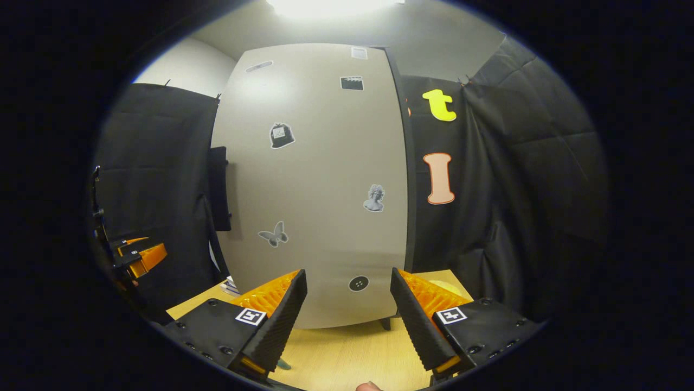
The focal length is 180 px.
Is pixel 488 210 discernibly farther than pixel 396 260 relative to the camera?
Yes

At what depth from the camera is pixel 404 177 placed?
0.300 metres

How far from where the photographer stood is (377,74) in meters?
0.275

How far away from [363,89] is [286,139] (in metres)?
0.186

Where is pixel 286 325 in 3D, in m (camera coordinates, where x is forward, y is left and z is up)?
(0.076, 0.039, -0.090)

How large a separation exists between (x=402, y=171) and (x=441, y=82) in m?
1.081

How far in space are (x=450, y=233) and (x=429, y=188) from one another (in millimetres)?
310

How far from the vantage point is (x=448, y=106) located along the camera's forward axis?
0.773 meters

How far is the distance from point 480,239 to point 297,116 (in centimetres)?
103.3

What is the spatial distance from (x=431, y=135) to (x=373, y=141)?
73.5 centimetres

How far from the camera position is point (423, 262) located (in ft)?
2.833

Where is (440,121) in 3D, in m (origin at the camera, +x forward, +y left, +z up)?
(0.796, -0.531, 0.503)

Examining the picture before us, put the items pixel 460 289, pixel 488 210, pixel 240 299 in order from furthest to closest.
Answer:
1. pixel 488 210
2. pixel 460 289
3. pixel 240 299

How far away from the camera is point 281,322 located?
2.79 inches

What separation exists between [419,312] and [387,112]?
33.6 centimetres

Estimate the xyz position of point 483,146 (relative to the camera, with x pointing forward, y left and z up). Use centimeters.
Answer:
(69.7, -75.8, 33.5)

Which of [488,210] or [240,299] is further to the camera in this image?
[488,210]

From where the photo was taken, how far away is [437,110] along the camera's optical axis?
2.595ft

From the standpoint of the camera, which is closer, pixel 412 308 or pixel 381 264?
pixel 412 308

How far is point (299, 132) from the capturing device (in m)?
0.245

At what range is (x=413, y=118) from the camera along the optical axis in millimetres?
823

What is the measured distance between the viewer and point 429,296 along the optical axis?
9.0 cm

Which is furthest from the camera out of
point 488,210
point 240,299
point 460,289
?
point 488,210
